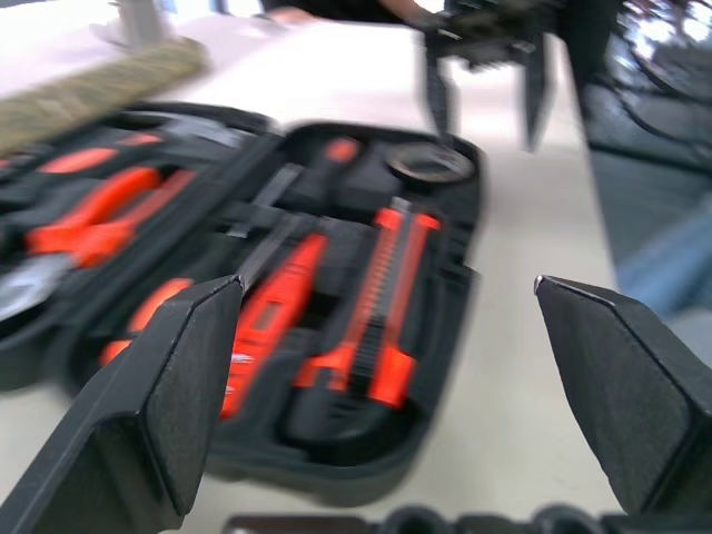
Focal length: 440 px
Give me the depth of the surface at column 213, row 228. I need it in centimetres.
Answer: 23.0 centimetres.
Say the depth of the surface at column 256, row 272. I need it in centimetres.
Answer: 21.0 centimetres.
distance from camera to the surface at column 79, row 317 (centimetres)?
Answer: 17.4 centimetres.
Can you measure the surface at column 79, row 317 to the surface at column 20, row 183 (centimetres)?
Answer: 14.5 centimetres.
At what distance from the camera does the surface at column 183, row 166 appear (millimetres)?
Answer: 286 millimetres.
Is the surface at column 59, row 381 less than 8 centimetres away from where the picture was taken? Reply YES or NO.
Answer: NO.
